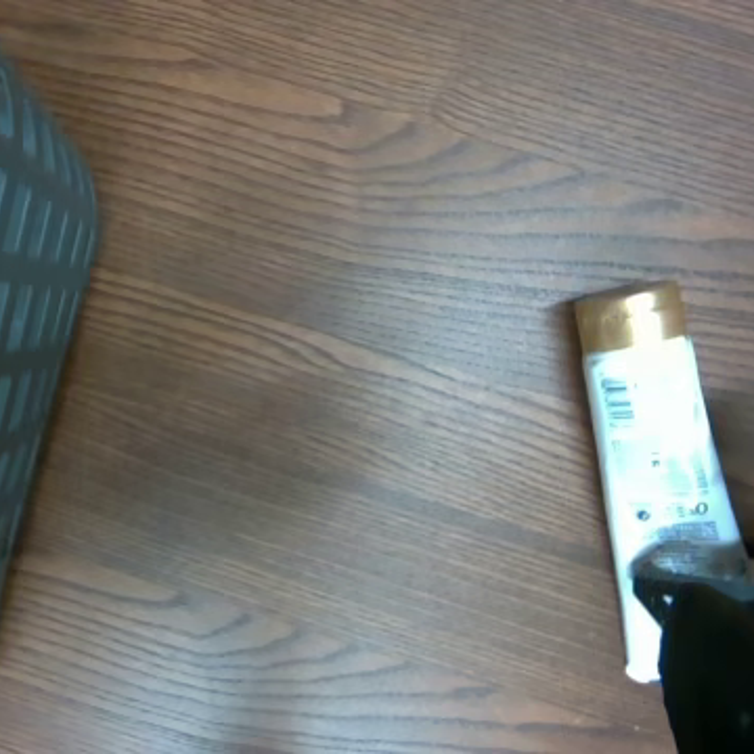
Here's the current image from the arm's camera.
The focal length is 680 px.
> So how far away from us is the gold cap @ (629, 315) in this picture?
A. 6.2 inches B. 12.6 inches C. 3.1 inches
B
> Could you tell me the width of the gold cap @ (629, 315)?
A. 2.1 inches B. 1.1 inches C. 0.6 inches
B
